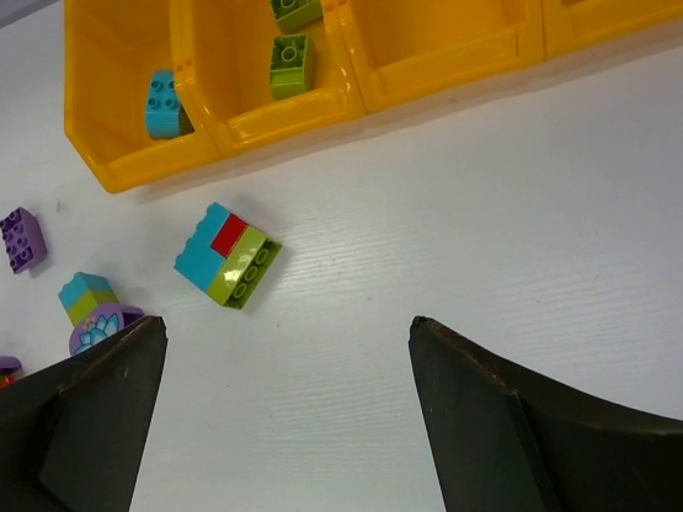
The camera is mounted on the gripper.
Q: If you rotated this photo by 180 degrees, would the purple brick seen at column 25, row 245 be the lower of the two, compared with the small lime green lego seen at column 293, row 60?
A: no
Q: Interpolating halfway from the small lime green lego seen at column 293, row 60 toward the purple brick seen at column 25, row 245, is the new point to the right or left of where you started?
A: left
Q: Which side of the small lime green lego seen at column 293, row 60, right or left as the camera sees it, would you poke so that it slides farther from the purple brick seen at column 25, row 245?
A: left
